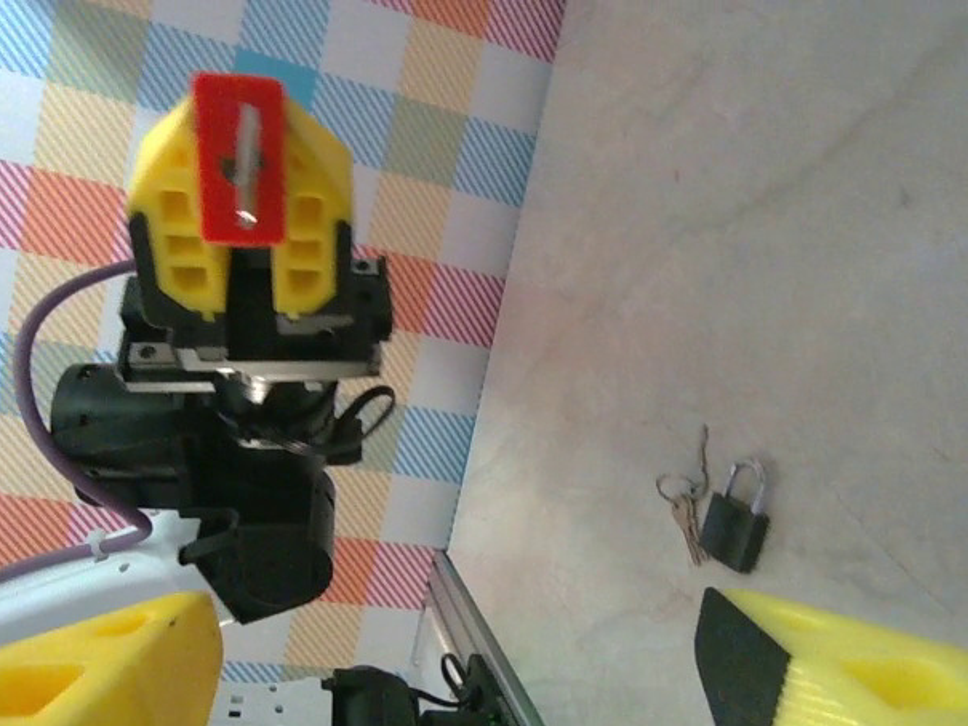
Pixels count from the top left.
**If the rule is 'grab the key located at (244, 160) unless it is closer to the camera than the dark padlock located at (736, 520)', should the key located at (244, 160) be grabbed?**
no

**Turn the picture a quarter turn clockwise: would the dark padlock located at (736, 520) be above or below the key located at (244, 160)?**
below

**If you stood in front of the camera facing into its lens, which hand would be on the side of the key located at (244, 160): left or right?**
right

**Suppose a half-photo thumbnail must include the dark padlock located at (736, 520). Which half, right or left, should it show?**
right

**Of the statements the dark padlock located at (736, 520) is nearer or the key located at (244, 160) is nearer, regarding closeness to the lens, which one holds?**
the key is nearer

